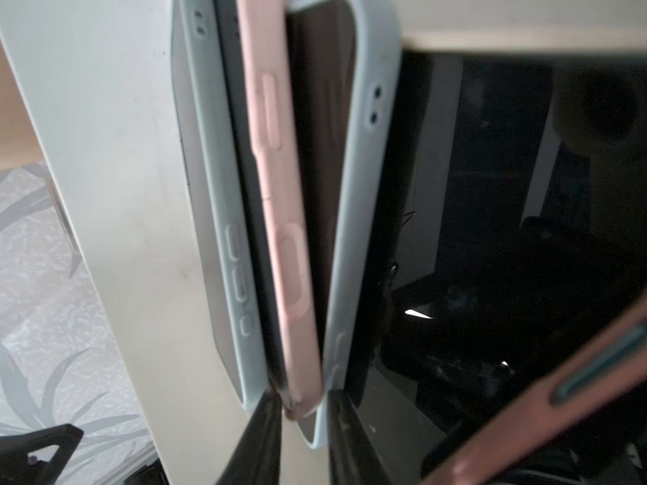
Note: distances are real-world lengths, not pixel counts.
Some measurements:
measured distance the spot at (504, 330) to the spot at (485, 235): 0.022 m
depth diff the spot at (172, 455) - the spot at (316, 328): 0.049 m
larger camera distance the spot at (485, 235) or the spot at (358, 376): The spot at (358, 376)
